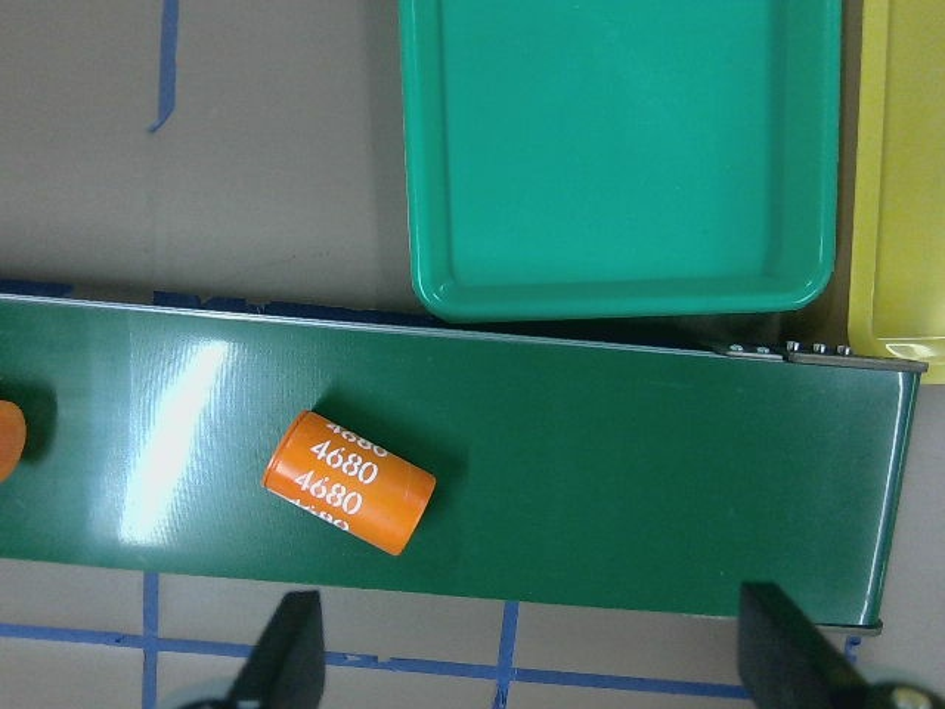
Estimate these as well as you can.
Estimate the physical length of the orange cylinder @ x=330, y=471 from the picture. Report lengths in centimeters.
That's around 8.2 centimeters.
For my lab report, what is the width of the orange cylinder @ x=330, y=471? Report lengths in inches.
About 1.9 inches across.
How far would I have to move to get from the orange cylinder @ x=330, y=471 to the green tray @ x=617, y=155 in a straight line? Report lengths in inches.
Looks like 10.0 inches.
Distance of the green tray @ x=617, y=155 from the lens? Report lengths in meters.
I'd say 0.421 meters.
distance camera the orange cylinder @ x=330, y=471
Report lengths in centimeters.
I'd estimate 36.1 centimeters.
